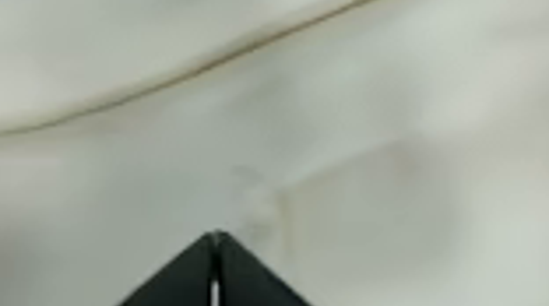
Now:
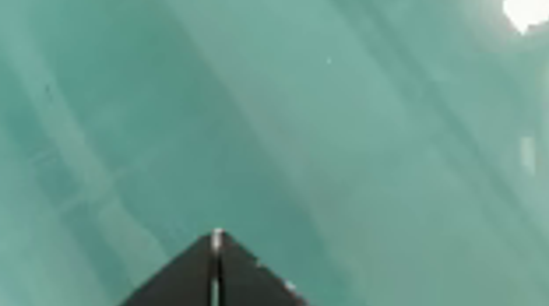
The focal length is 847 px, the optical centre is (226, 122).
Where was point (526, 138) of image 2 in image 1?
out of view
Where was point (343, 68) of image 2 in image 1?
out of view
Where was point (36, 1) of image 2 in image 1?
out of view
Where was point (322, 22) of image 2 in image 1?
out of view
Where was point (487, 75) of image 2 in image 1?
out of view
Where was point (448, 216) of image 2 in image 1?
out of view
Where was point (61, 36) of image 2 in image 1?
out of view
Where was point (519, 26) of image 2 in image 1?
out of view
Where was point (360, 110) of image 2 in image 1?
out of view
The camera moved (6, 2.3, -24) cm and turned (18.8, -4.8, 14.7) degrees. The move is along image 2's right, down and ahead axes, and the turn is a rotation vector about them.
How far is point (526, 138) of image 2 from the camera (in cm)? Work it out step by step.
Same point in image 1: out of view, so can't triangulate
Depth ≈ 45.7 cm
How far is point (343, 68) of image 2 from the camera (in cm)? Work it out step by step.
Same point in image 1: out of view, so can't triangulate
Depth ≈ 46.1 cm
